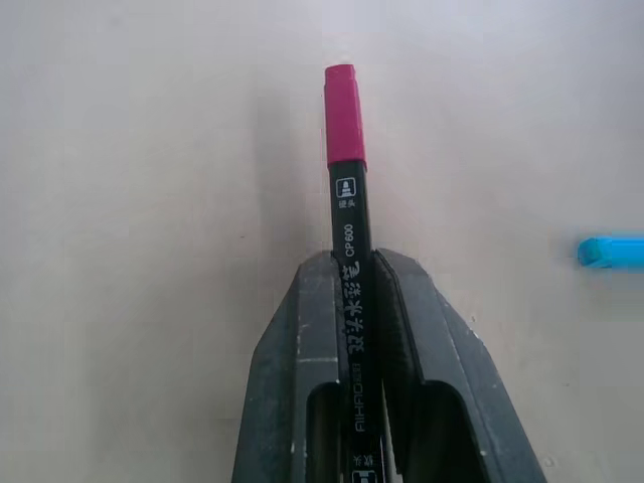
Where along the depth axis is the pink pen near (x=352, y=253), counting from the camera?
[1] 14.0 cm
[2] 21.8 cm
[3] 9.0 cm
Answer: 3
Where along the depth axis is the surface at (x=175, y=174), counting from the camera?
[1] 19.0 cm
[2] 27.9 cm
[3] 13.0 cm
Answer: 3
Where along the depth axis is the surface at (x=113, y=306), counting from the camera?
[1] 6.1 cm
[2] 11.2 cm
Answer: 2
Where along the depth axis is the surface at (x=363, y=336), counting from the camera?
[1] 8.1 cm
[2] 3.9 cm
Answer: 1
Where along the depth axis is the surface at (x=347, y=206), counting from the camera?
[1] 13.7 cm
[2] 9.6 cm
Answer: 2
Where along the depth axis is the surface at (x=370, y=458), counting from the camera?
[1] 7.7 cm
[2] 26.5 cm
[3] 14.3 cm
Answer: 1
